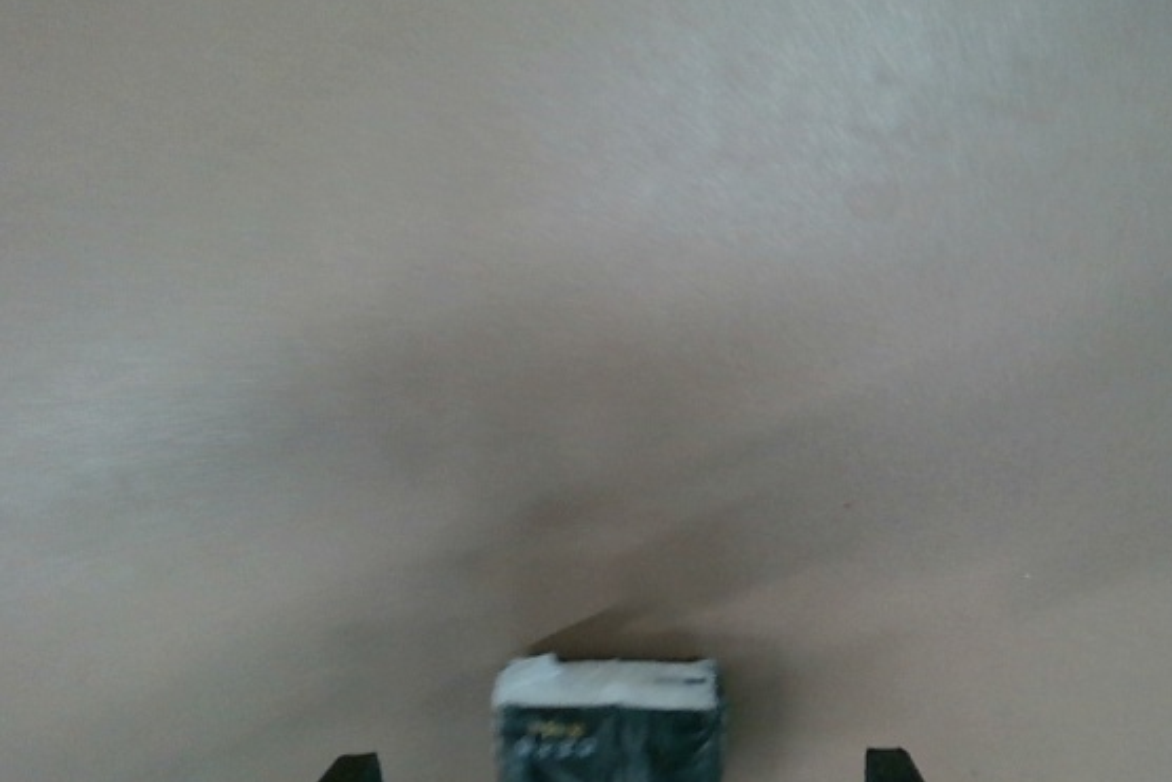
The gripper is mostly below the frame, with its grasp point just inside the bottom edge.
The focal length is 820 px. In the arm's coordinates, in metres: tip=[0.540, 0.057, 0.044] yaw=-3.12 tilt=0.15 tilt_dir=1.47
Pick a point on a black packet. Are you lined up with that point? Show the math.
Black packet: at (606, 745)
Spot straight below the gripper: (634, 691)
Error right in the picture ≈ -0.007 m
Error up in the picture ≈ -0.012 m
Picture right, in the arm's axes = (cos(yaw), sin(yaw)) = (cos(-3.12), sin(-3.12)) = (-1.000, -0.022)
Picture up, in the arm's axes = (-sin(yaw), cos(yaw)) = (0.022, -1.000)
Move = error right * picture right + error up * picture up = -0.007 * (-1.000, -0.022) + (-0.012) * (0.022, -1.000) = (0.007, 0.012) m
Goal = tip + move = (0.540, 0.057) + (0.007, 0.012) = (0.547, 0.069) m
Distance to move = sqrt(0.007^2 + 0.012^2) = 0.014 m
Lined up (within 0.02 m)? 0.014 < 0.02, so yes
